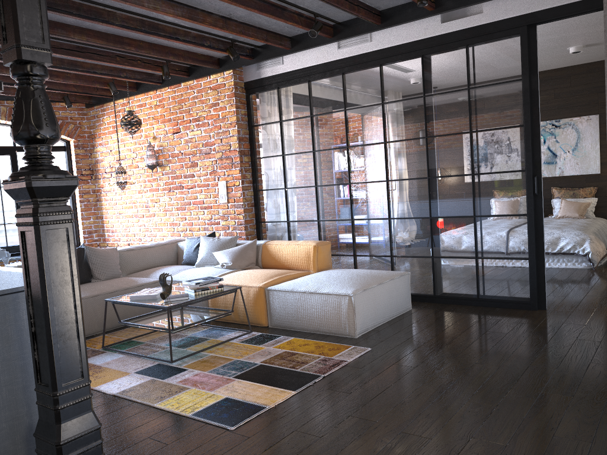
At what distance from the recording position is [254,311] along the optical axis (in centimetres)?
454

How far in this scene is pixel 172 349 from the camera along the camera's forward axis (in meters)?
4.04

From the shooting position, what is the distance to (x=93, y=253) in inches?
206

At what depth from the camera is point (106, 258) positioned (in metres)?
5.33

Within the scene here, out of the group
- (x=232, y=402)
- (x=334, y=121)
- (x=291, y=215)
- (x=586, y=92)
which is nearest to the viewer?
(x=232, y=402)

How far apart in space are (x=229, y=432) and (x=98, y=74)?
4.73 metres

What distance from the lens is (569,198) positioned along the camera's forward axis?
7817 millimetres

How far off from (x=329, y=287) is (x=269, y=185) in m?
2.17

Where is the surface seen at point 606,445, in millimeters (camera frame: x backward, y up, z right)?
(-2201, -900, 1267)

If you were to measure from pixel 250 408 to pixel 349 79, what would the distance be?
11.8ft

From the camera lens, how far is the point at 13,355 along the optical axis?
214cm

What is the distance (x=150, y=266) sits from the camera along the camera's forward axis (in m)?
5.96

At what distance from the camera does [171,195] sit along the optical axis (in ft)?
22.3

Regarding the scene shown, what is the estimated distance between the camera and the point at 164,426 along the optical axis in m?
2.70

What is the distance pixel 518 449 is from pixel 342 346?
170 cm

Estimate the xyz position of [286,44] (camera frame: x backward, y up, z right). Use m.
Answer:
(-5.32, 1.89, -0.18)

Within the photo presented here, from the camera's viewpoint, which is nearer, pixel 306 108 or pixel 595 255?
pixel 306 108

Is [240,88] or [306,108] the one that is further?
[240,88]

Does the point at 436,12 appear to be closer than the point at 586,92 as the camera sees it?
Yes

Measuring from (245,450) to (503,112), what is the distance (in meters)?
3.50

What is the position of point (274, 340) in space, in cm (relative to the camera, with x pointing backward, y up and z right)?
(-407, -85, -22)

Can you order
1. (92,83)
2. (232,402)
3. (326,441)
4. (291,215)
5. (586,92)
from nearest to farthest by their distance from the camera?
1. (326,441)
2. (232,402)
3. (291,215)
4. (92,83)
5. (586,92)

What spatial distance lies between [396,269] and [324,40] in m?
2.36
